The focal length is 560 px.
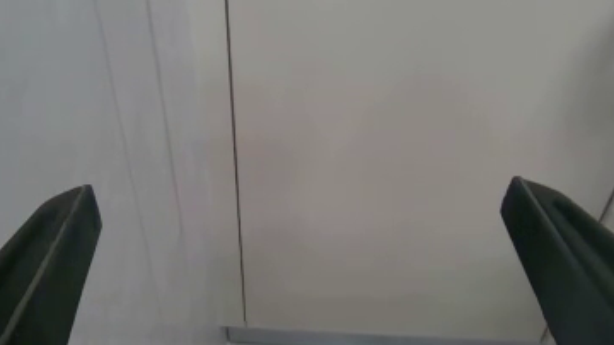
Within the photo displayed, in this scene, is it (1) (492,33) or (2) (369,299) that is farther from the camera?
(2) (369,299)

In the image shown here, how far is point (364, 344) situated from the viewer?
818 mm

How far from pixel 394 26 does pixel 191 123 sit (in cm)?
20.1

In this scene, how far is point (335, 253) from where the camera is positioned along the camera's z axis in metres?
0.668

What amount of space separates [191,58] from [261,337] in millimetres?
457

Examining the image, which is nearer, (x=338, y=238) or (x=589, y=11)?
(x=589, y=11)

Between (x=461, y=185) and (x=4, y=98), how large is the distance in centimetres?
48.2

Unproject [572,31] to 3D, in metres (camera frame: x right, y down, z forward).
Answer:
(0.217, -0.115, 0.485)

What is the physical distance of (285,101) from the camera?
548 mm

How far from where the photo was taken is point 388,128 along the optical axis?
1.830ft

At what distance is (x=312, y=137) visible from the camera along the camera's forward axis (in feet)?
1.875

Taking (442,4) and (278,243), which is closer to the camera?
(442,4)

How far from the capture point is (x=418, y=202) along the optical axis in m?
0.611

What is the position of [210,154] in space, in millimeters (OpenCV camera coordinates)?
(-104, -19, 589)

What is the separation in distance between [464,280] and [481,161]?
6.95 inches

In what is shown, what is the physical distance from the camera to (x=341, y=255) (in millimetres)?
669

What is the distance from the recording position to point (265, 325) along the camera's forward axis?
75.1cm

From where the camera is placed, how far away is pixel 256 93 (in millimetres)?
545

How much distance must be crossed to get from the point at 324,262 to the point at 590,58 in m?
0.349

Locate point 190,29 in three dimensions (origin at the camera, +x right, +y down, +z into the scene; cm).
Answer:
(-10.6, -12.7, 50.4)

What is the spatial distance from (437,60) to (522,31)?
0.071 meters
